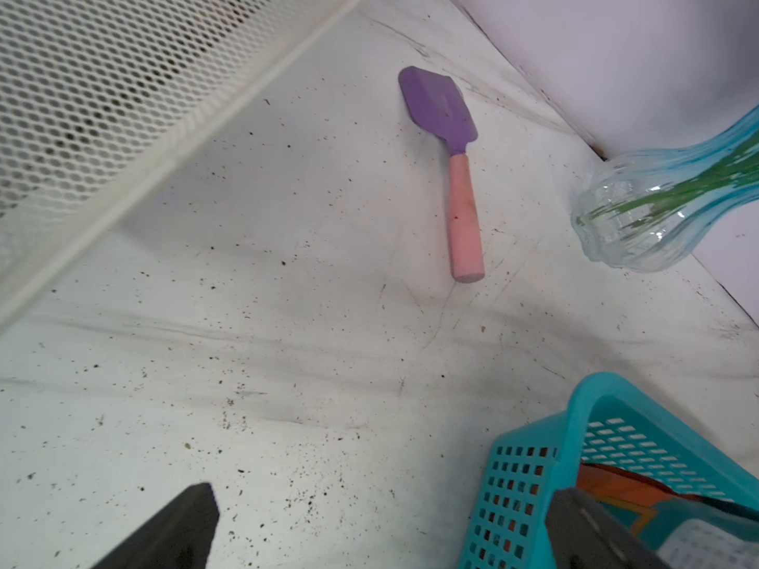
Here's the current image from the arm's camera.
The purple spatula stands 1.1 inches high.
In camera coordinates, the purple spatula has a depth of 12.9 inches.
